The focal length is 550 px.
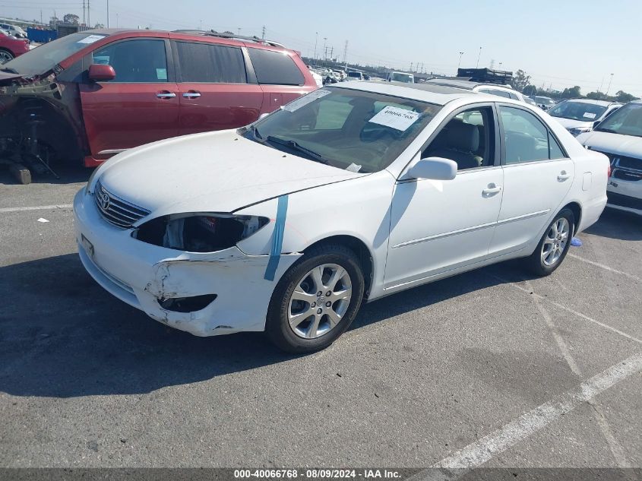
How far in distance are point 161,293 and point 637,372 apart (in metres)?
3.32

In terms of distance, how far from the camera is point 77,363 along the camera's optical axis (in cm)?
312

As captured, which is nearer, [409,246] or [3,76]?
[409,246]

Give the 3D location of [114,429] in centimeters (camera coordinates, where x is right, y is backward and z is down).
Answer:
(-100, -267, 91)

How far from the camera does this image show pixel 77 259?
448 centimetres

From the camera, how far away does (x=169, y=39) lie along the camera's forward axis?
6.93m

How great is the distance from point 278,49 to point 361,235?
541cm

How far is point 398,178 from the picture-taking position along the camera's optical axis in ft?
12.1

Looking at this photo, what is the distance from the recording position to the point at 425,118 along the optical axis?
13.2ft

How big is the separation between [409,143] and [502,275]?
2.24 m

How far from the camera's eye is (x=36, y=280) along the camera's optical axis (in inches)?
159

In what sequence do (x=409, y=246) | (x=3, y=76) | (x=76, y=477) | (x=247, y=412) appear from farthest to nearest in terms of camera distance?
(x=3, y=76) > (x=409, y=246) > (x=247, y=412) > (x=76, y=477)

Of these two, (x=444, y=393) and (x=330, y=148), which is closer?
(x=444, y=393)

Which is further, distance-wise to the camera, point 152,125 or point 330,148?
point 152,125

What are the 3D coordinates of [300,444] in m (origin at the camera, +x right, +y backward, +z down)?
(-0.10, -2.74, 1.01)

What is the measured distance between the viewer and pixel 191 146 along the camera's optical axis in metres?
4.13

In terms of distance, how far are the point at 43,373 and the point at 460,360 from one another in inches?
101

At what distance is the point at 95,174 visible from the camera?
3.86 m

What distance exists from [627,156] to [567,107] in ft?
20.2

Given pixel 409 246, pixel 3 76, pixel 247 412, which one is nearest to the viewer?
pixel 247 412

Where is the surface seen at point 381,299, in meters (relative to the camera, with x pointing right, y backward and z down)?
(0.50, -4.51, 0.48)

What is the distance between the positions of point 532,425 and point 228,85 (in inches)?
226

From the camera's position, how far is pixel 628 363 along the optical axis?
13.3 feet
